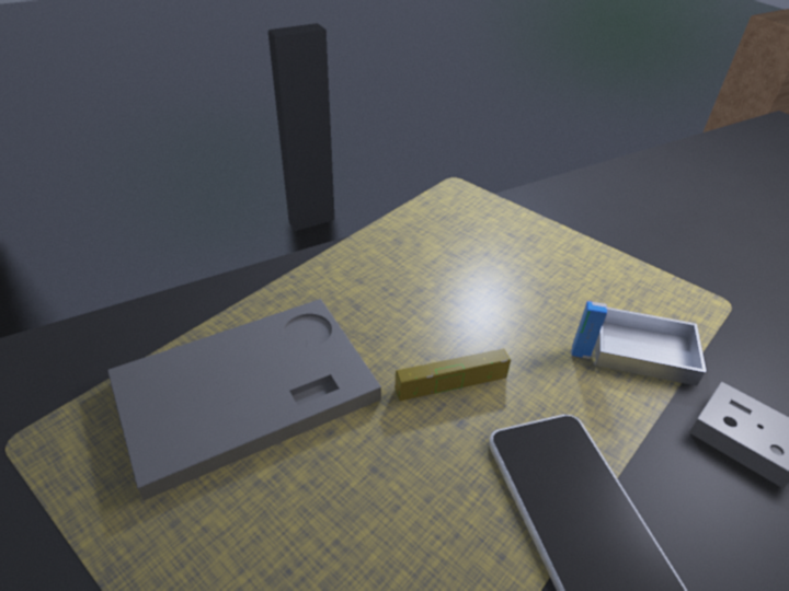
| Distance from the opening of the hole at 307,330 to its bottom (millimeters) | 4 |
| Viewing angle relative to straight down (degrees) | 48 |
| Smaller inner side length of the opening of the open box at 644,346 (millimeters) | 56 |
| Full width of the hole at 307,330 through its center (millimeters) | 42 |
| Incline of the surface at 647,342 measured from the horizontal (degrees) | 0 |
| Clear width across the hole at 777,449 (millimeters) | 10 |
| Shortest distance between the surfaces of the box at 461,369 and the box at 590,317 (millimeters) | 67 |
